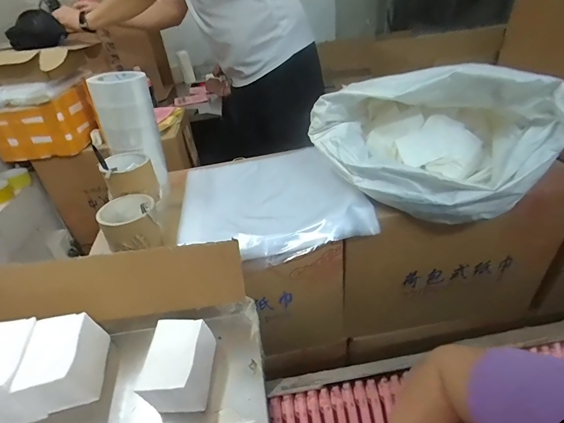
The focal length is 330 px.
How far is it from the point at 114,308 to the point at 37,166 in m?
0.874

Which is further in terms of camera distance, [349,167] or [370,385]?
[349,167]

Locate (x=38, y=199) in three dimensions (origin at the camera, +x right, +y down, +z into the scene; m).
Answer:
(-0.877, -0.043, 1.155)

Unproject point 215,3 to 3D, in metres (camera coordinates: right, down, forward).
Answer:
(-0.230, -0.713, 1.124)

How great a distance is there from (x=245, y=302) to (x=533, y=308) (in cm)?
83.5

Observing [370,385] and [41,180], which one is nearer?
[370,385]

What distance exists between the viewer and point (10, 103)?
955 mm

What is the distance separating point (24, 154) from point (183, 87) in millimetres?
1259

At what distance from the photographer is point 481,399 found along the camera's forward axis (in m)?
0.342

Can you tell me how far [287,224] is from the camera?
0.651 m

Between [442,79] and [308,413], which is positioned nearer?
[308,413]

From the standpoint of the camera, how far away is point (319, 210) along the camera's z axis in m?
0.668

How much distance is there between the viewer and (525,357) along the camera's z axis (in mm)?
331

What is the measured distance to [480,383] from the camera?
1.131ft

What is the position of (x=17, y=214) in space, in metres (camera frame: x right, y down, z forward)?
(-0.858, 0.010, 1.035)

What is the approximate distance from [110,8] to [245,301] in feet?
3.515

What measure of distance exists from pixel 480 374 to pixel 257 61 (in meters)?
1.171

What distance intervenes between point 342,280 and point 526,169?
0.384m

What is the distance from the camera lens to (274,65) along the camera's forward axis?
4.016ft

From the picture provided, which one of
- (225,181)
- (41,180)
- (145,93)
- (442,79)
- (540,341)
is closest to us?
(540,341)

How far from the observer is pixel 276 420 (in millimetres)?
466

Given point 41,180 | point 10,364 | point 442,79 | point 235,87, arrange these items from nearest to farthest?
point 10,364, point 442,79, point 41,180, point 235,87

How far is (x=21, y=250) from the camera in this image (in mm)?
1047
